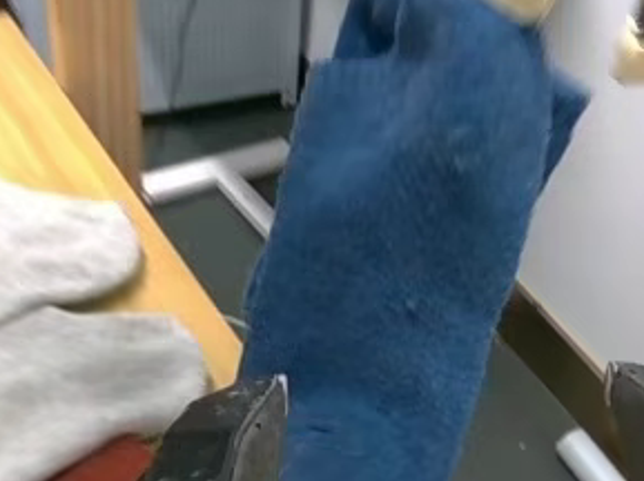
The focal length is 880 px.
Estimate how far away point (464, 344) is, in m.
0.24
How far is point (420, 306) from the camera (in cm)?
23.2
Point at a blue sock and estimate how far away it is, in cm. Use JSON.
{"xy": [437, 116], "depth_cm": 20.9}
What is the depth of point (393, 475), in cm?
24.6
